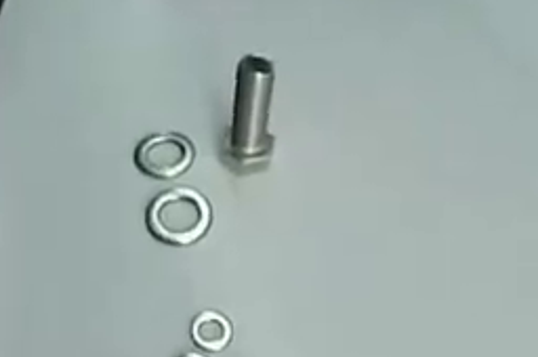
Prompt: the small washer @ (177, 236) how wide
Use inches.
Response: About 1.3 inches across.

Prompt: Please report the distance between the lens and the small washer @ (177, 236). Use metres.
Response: Its depth is about 0.228 metres.

